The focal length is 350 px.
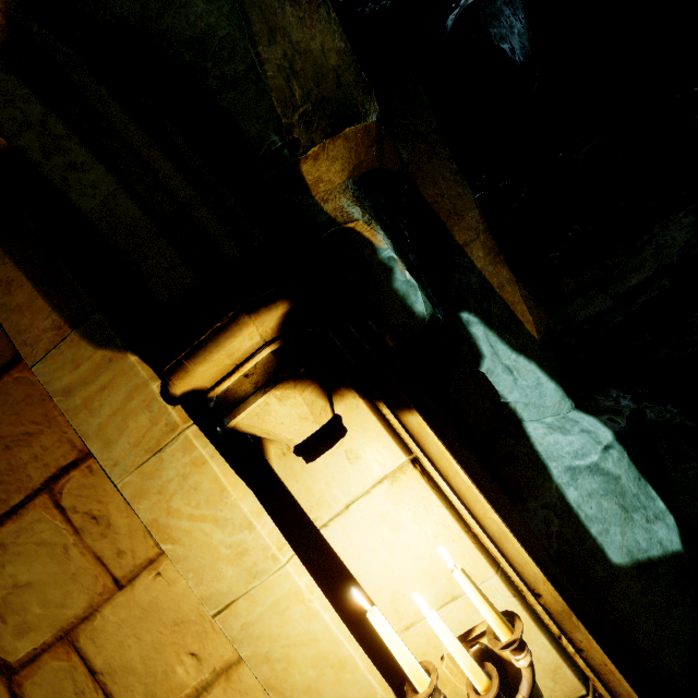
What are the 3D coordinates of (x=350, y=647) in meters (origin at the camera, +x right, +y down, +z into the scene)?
(0.01, 1.21, 1.42)

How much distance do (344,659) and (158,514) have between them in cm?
96

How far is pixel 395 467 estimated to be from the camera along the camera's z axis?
53.1 inches

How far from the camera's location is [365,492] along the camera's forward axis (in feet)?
4.49

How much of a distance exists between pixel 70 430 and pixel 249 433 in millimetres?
849

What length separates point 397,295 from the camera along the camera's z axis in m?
1.98

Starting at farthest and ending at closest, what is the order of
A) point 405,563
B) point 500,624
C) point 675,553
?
point 675,553 > point 405,563 > point 500,624

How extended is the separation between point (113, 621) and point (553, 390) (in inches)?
115

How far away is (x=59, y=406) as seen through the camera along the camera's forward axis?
149cm

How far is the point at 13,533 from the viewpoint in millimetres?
1459

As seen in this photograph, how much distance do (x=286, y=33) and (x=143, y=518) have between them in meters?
2.40

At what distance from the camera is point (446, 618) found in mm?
1354

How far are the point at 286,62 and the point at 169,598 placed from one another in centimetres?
251

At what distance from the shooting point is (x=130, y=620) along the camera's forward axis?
4.76 feet

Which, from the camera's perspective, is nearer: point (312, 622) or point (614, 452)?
point (312, 622)

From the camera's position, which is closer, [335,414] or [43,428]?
[335,414]

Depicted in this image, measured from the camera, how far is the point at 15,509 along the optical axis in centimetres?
147

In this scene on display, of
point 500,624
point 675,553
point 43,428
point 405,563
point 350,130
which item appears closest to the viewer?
point 500,624

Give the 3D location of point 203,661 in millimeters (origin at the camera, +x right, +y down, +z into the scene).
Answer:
(-602, 1292, 1443)

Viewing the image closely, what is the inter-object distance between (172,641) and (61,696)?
1.61ft

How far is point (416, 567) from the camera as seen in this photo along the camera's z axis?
1.36 metres

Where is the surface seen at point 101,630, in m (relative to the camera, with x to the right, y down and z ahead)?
(-1.03, 1.17, 1.45)

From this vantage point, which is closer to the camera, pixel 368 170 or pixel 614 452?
pixel 368 170
